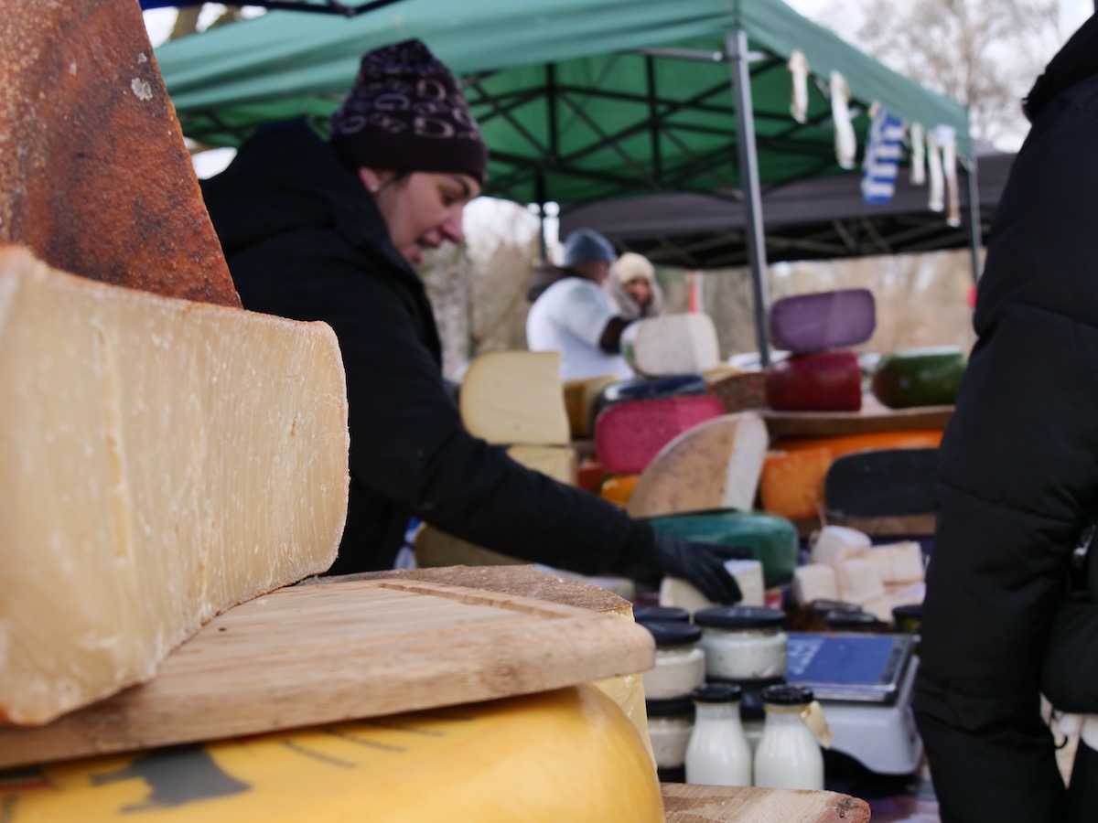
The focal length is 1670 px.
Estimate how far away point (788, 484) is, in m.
3.002
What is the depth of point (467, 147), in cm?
244.5
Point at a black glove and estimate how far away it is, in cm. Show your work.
Pixel: (691, 566)
Edge pixels: (625, 559), (752, 558)
Size in pixels = √((752 − 625)² + (559 − 558)²) = 127 px
Actual size ≈ 17.9 cm
Depth = focal length × actual size / size in pixels = 1670 × 17.9 / 127 = 235.4 cm
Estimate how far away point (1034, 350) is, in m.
1.788
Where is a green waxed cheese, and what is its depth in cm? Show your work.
Pixel: (740, 532)
Edge pixels: (647, 518), (796, 552)
Size in pixels = √((796 − 647)² + (552 − 518)²) = 153 px
Actual size ≈ 24.5 cm
Depth = focal length × actual size / size in pixels = 1670 × 24.5 / 153 = 267.4 cm
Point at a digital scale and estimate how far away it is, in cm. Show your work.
Pixel: (862, 693)
Edge pixels: (820, 633), (913, 770)
Size in pixels = √((913 − 820)² + (770 − 633)²) = 166 px
Actual size ≈ 20.9 cm
Depth = focal length × actual size / size in pixels = 1670 × 20.9 / 166 = 210.3 cm
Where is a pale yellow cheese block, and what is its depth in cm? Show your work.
Pixel: (705, 468)
Edge pixels: (628, 509), (767, 434)
Size in pixels = √((767 − 628)² + (509 − 434)²) = 158 px
Actual size ≈ 26.3 cm
Depth = focal length × actual size / size in pixels = 1670 × 26.3 / 158 = 278.0 cm
